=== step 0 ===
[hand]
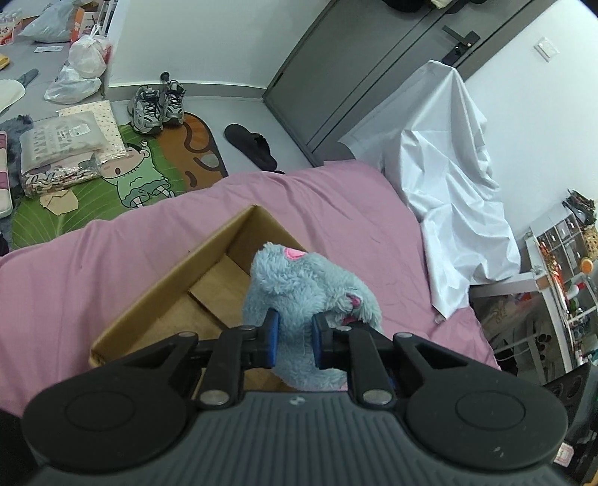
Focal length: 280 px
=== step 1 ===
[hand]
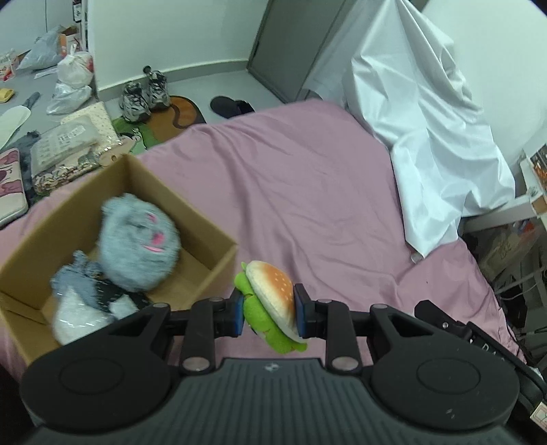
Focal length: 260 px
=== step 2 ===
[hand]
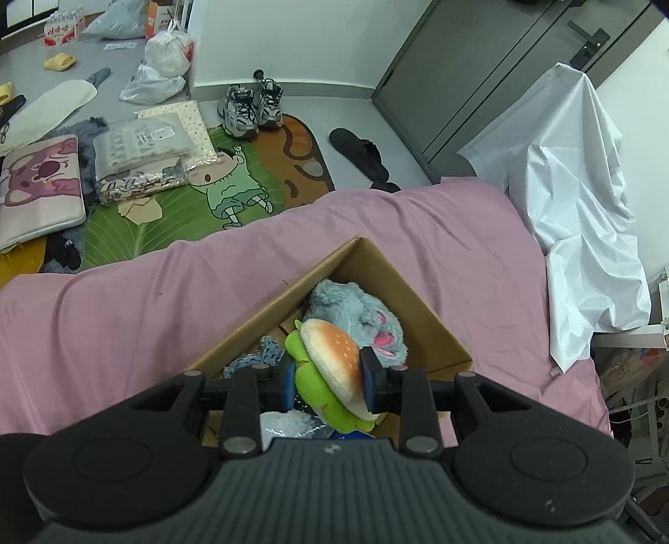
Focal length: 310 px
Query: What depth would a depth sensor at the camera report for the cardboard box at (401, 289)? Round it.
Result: 26 cm
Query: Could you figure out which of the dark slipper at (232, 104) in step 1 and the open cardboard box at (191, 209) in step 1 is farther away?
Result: the dark slipper
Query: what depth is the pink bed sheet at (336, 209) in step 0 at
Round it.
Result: 49 cm
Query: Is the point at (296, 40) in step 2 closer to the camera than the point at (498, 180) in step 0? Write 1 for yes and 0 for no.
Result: 0
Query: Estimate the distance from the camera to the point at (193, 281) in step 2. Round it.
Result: 28 cm
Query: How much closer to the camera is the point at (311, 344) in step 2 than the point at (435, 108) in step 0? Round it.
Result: 46 cm
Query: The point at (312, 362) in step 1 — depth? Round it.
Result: 6 cm
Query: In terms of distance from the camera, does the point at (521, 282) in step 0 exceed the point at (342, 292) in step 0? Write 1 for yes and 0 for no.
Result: 1
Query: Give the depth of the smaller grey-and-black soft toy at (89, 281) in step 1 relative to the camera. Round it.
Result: 21 cm
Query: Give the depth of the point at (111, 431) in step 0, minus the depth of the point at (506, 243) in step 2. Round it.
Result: -46 cm
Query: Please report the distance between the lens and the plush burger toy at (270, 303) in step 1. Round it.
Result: 13 cm
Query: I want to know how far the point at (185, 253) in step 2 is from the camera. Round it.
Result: 29 cm
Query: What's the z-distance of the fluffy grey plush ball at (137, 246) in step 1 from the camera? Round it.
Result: 21 cm
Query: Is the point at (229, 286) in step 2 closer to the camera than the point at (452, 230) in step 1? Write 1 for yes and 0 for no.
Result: 1
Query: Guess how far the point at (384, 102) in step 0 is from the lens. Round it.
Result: 70 cm
